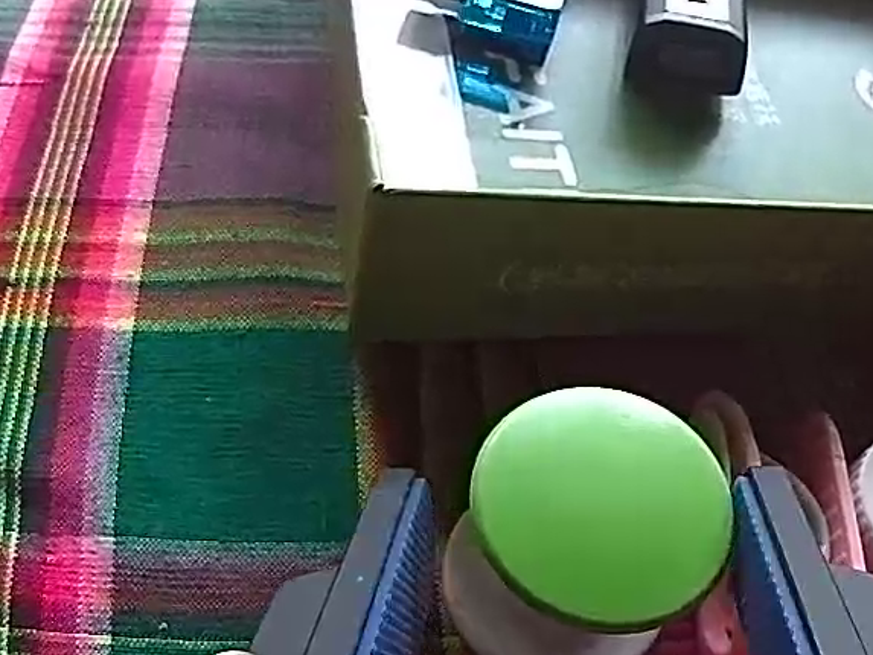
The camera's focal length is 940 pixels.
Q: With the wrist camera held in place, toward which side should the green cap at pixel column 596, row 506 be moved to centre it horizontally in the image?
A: Left
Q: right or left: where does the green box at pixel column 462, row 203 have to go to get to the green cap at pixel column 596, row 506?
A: Right
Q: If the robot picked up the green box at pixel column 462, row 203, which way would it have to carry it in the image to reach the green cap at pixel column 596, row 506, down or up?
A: Down
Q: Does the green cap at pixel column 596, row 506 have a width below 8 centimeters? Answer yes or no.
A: Yes
